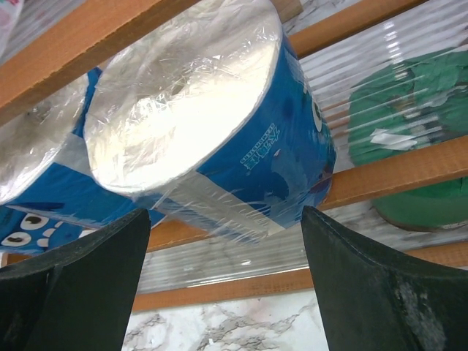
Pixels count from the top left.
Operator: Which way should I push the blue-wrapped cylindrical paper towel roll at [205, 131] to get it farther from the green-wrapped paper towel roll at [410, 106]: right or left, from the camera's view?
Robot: left
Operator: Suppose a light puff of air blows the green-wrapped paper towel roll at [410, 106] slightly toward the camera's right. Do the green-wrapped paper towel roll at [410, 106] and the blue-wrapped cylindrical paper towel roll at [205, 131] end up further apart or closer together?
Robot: further apart
